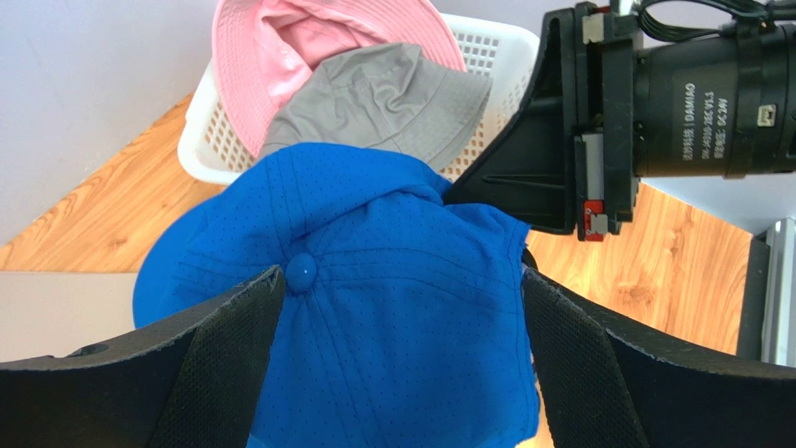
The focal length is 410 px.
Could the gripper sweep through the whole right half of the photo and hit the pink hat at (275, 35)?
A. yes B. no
B.
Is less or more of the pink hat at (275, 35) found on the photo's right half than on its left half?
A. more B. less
B.
